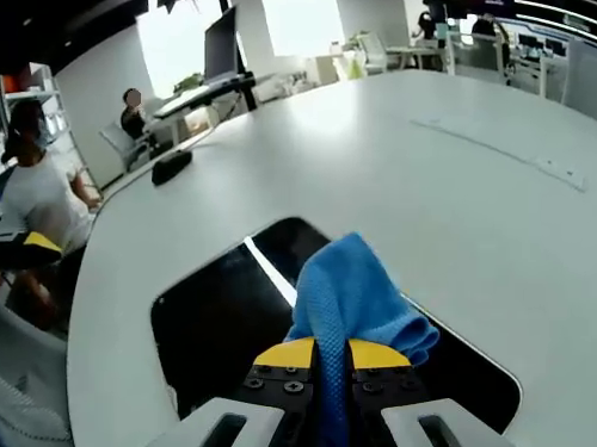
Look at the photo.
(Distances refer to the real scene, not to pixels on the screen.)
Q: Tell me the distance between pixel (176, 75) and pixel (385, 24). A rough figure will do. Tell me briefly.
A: I'd say 4.5 m.
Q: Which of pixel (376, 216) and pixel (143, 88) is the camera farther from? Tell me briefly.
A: Probably pixel (143, 88).
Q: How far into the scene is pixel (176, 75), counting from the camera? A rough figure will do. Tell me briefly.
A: Close to 3.3 m.
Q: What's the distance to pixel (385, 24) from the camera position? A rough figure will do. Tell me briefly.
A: Roughly 4.1 m.
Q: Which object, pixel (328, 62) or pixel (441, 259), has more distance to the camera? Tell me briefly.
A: Pixel (328, 62) sits farther back.
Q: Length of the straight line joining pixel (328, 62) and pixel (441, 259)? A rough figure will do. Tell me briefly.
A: ~4.8 m
